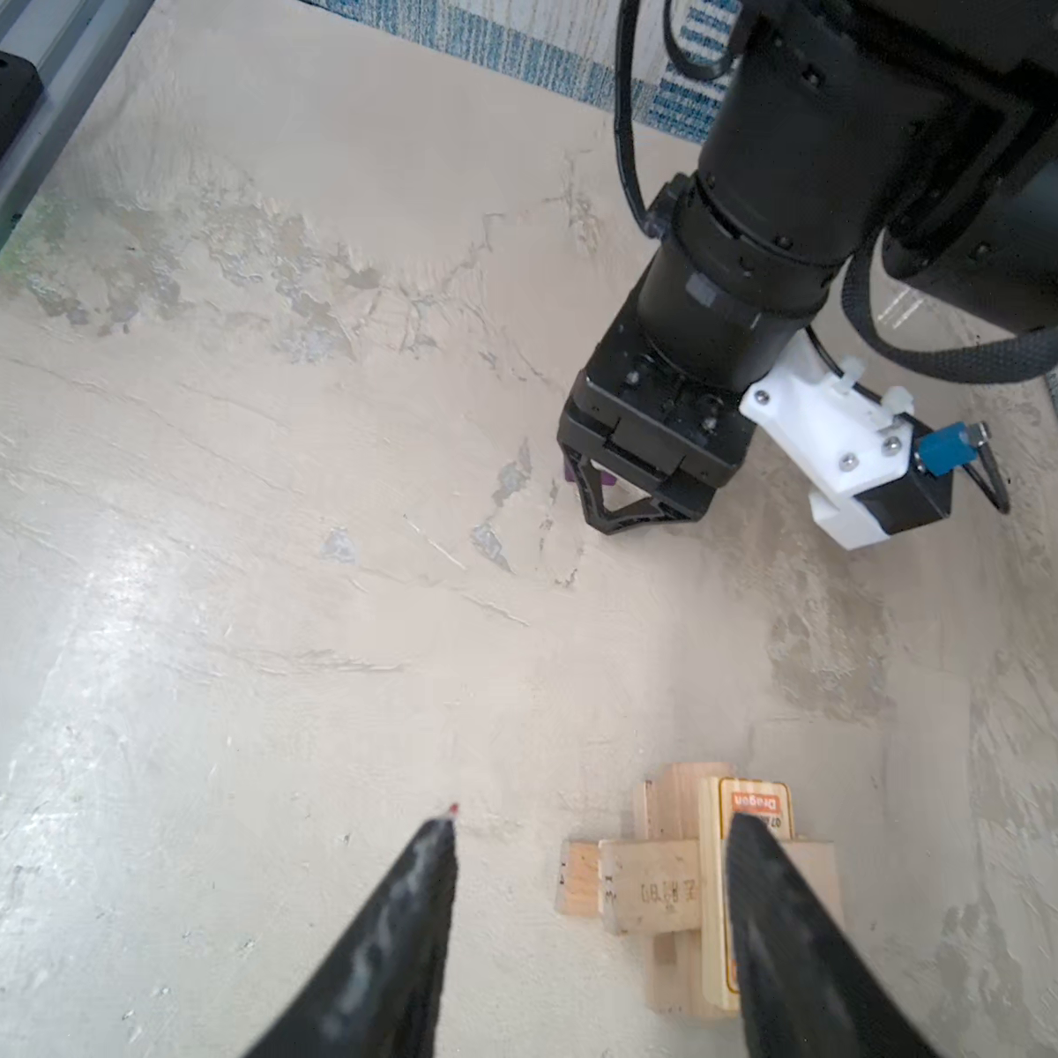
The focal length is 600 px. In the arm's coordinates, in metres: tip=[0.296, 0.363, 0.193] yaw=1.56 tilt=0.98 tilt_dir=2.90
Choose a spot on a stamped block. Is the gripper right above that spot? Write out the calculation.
Stamped block: at (649, 889)
Going straight down, the gripper lands at: (446, 853)
Offset right in the picture ~ 0.056 m
Offset up in the picture ~ -0.009 m
Picture right, in the arm's axes = (cos(yaw), sin(yaw)) = (cos(1.56), sin(1.56)) = (0.011, 1.000)
Picture up, in the arm's axes = (-sin(yaw), cos(yaw)) = (-1.000, 0.011)
Move = offset right * picture right + offset up * picture up = 0.056 * (0.011, 1.000) + (-0.009) * (-1.000, 0.011) = (0.010, 0.056) m
Target = tip + move = (0.296, 0.363) + (0.010, 0.056) = (0.306, 0.419) m
Distance to move = sqrt(0.010**2 + 0.056**2) = 0.057 m
Lined up (within 0.02 m)? 0.057 >= 0.02, so no
